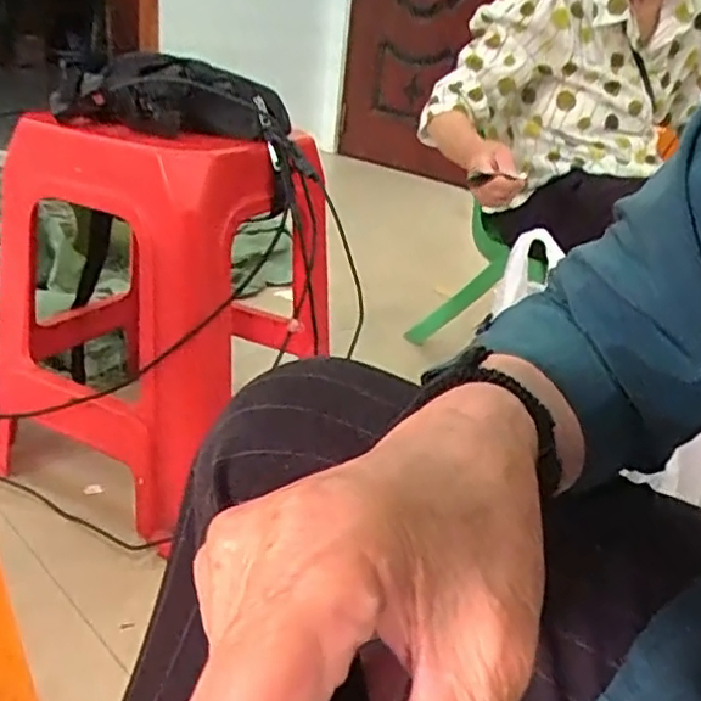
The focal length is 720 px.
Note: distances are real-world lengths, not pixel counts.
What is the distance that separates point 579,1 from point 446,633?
45.16 inches

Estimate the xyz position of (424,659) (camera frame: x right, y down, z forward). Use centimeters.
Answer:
(1.4, 6.1, 14.2)

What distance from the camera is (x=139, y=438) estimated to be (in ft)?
2.87

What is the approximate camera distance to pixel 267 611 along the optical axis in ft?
0.42

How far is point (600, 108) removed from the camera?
3.825 feet

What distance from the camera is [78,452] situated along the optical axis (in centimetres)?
103.6

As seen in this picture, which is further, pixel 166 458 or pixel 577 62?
pixel 577 62

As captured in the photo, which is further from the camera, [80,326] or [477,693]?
[80,326]

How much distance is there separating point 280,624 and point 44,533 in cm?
90.4

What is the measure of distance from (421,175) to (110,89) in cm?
164.9

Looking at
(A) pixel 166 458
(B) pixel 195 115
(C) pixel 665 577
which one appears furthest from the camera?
(A) pixel 166 458

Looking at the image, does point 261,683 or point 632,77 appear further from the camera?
point 632,77

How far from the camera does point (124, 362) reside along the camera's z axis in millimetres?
1281

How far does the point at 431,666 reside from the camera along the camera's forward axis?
0.14 meters

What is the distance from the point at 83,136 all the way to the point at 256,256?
880mm

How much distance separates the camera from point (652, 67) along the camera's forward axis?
1171 millimetres

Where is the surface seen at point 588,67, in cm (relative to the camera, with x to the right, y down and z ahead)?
(37.4, -44.4, 113.3)

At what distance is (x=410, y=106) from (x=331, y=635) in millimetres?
2225

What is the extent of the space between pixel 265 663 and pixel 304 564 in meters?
0.02

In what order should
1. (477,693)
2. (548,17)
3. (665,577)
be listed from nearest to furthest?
(477,693) < (665,577) < (548,17)

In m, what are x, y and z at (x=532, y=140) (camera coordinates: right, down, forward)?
(0.304, -0.351, 1.204)

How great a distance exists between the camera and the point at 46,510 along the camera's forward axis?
0.97 meters

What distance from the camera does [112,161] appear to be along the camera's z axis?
80.5 centimetres
